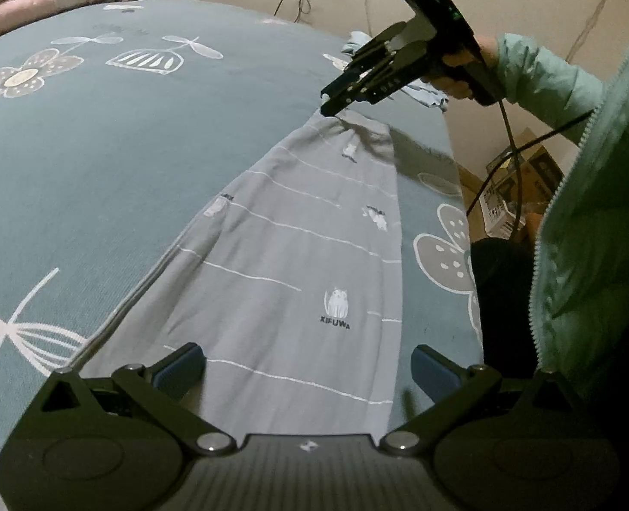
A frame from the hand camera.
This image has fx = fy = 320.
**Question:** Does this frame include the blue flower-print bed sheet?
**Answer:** Yes.

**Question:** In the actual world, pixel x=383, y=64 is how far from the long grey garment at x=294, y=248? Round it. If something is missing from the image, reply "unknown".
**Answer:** 23 centimetres.

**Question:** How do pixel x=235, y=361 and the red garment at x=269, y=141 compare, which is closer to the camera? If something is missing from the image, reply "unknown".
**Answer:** unknown

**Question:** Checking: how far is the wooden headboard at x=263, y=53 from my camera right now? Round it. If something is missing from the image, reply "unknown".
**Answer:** unknown

